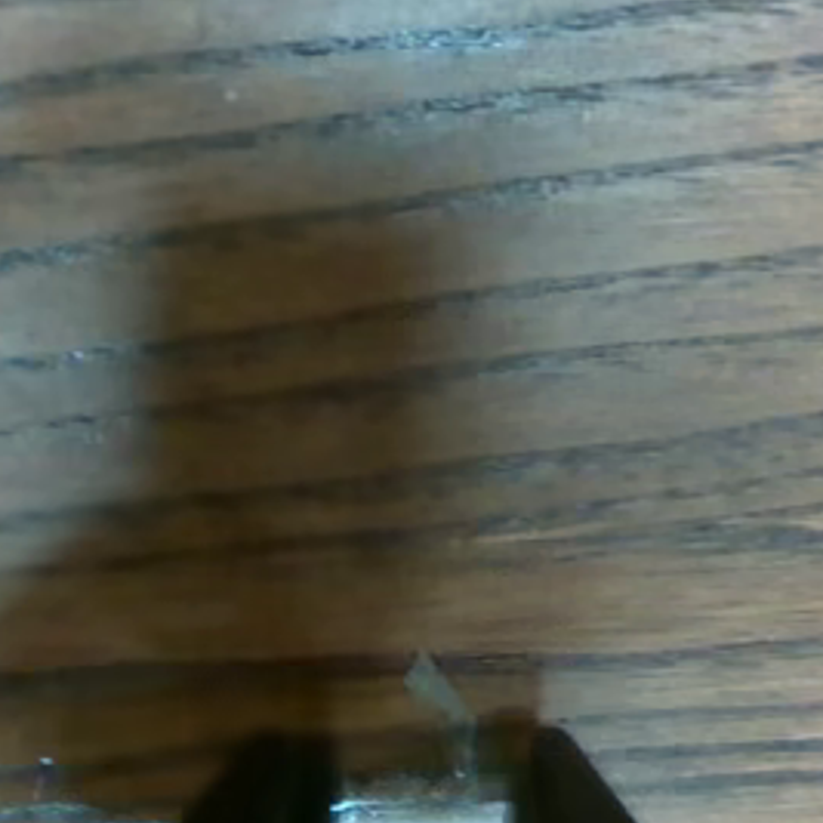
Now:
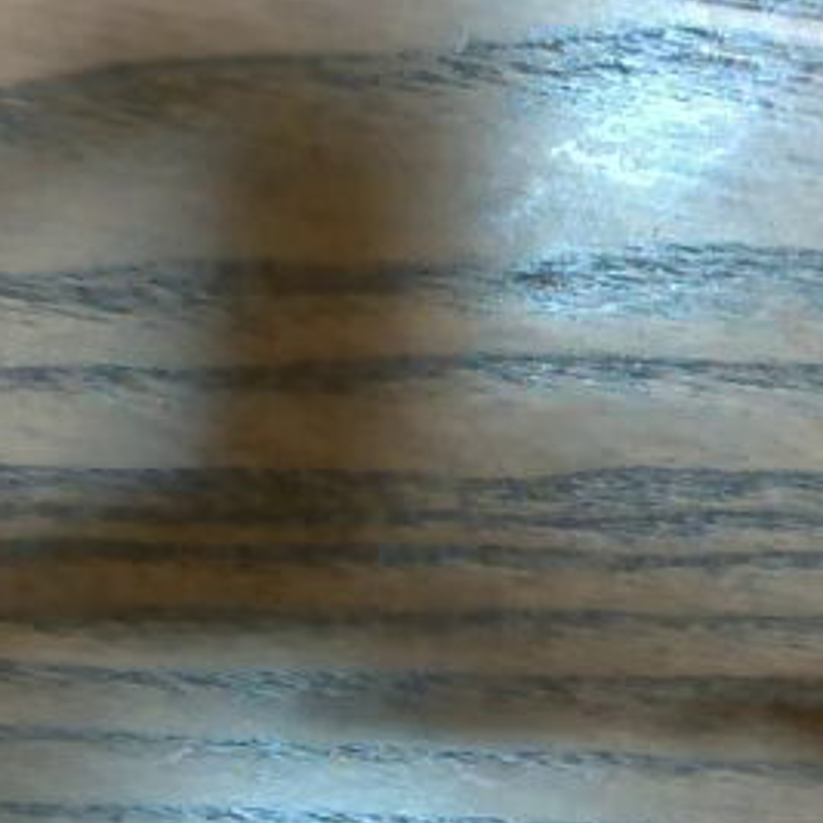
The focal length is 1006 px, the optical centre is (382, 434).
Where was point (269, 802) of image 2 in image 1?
out of view
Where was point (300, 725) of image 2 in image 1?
out of view
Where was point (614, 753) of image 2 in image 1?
out of view
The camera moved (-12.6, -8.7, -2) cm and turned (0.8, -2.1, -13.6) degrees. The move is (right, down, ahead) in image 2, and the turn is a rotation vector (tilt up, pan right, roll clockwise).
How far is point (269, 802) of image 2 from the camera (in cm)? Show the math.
Same point in image 1: out of view, so can't triangulate
Estimated depth ≈ 10.2 cm
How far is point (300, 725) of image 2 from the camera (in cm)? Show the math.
Same point in image 1: out of view, so can't triangulate
Estimated depth ≈ 10.0 cm
